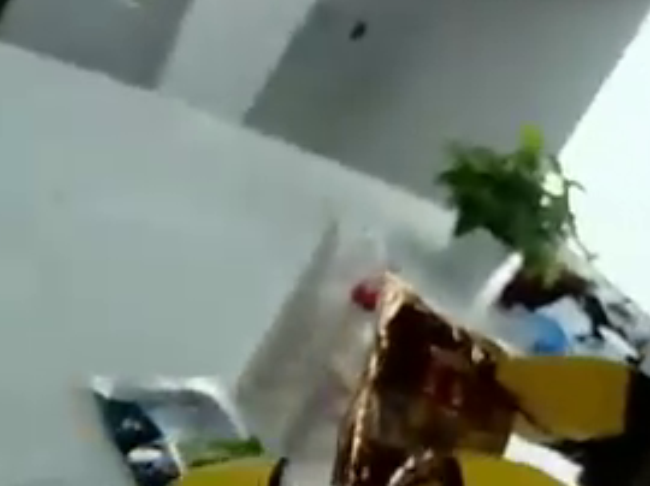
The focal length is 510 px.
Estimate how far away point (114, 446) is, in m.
0.287
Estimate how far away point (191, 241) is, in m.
0.592
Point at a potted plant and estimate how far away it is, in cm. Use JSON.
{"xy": [509, 196], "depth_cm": 104.7}
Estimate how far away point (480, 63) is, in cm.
272.8
